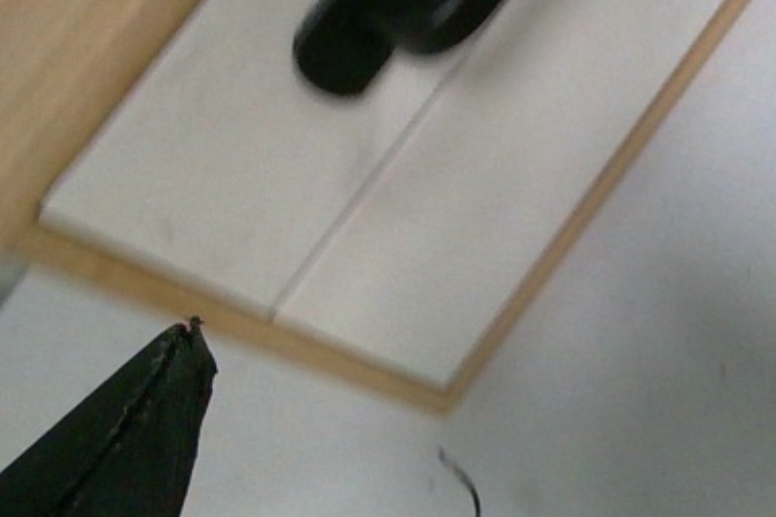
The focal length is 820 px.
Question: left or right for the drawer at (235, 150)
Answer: Left.

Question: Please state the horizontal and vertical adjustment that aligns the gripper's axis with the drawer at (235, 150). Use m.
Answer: Left 0.06 metres, down 0.04 metres.

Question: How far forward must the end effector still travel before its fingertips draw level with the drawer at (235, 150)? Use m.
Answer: 0.10 metres.

